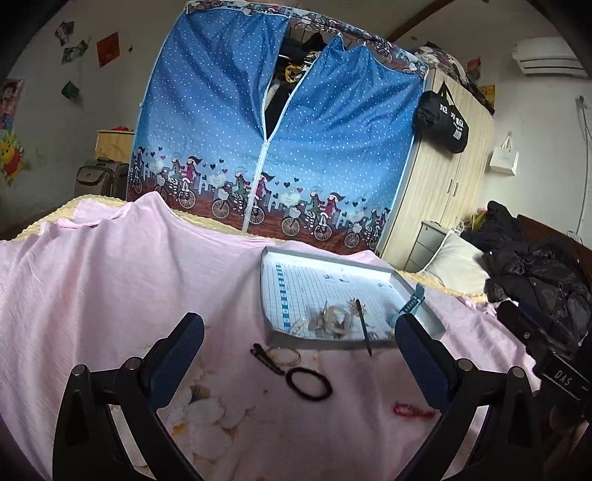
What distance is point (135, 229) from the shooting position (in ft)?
1.19

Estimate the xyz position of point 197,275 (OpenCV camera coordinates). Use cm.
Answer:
(-16.5, 4.4, 34.8)

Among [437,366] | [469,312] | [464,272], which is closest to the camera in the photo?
[437,366]

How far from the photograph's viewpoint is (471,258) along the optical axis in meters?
0.80

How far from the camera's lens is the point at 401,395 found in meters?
0.23

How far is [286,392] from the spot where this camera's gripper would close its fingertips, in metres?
0.14

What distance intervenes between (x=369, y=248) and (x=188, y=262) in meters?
1.12

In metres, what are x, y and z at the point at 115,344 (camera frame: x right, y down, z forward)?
(-0.181, 0.095, 0.156)

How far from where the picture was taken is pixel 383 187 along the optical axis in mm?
1142

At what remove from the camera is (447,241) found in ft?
3.06

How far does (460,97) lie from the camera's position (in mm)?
965

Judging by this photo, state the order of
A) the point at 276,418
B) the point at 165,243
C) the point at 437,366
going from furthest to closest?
1. the point at 165,243
2. the point at 276,418
3. the point at 437,366

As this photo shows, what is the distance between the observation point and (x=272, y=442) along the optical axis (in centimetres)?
13.1

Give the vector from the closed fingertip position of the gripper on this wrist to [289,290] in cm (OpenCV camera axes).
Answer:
(-1.4, 4.0, 27.4)

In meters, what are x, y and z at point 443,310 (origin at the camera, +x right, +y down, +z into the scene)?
(0.375, 0.156, 0.479)

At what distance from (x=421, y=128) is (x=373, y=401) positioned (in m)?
1.29

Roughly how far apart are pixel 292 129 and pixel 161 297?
1.00 m

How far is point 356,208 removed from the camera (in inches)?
45.41

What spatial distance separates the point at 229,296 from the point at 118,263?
0.19m

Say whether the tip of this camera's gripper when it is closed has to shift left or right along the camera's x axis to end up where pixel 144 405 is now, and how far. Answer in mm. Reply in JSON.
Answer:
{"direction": "left", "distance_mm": 44}

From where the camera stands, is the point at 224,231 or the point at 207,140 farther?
the point at 207,140

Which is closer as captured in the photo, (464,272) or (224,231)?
(224,231)

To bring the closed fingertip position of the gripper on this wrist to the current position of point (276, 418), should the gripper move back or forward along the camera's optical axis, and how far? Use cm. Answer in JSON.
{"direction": "forward", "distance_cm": 2.8}

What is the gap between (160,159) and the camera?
0.95 metres

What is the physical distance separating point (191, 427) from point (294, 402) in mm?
110

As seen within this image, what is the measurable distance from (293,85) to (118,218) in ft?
3.31

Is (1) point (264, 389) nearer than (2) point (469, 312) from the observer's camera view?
Yes
